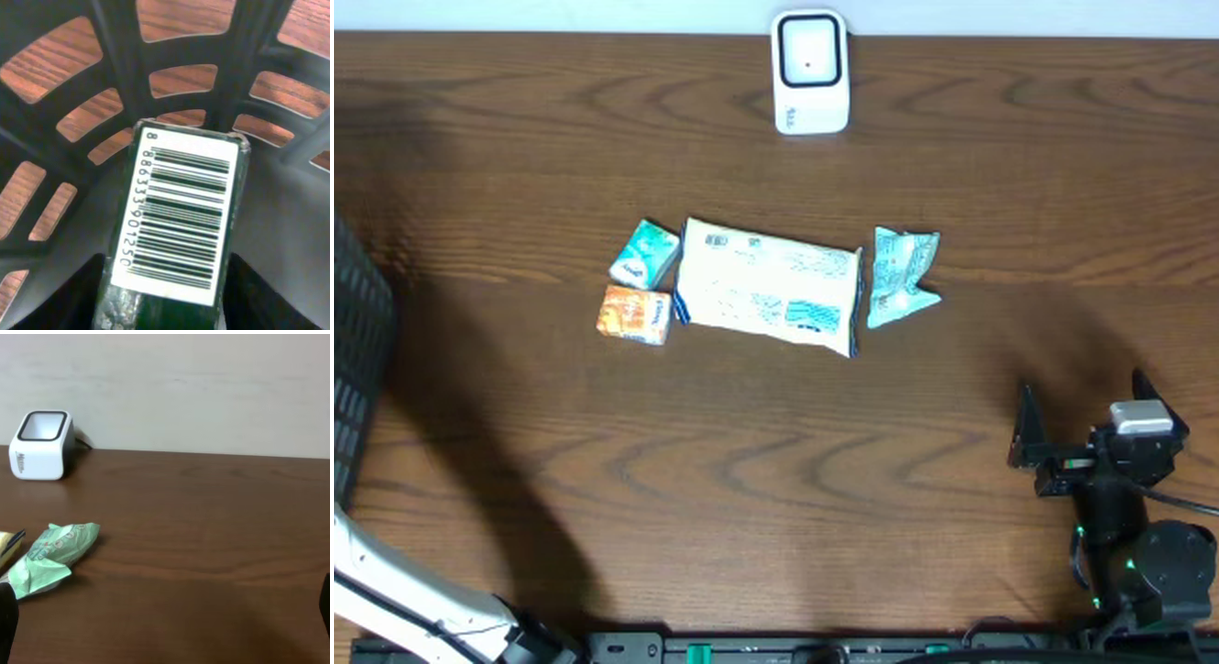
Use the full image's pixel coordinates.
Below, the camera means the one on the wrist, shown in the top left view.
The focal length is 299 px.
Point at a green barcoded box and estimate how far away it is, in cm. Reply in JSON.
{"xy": [179, 220], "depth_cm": 5.9}
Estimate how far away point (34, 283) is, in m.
0.104
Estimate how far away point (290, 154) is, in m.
0.105
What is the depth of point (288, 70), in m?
0.070
